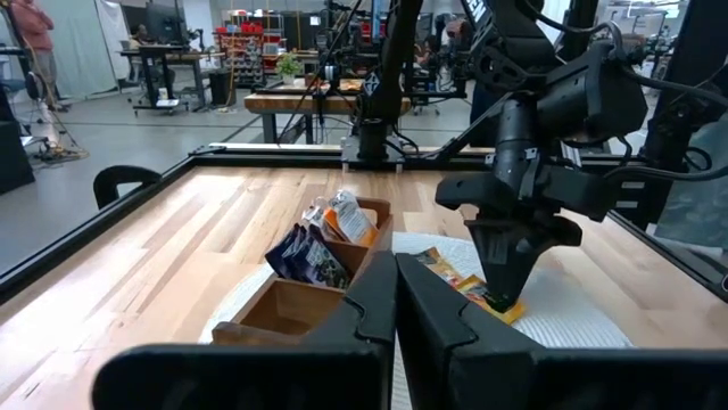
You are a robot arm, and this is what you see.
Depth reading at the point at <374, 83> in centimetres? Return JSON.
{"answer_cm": 65.1}
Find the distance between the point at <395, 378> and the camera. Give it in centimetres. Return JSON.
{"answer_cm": 27.3}
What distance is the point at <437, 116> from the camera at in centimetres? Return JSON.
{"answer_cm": 324.6}
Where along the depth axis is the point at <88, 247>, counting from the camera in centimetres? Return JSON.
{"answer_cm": 45.3}
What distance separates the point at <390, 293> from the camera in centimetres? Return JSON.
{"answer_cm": 7.6}
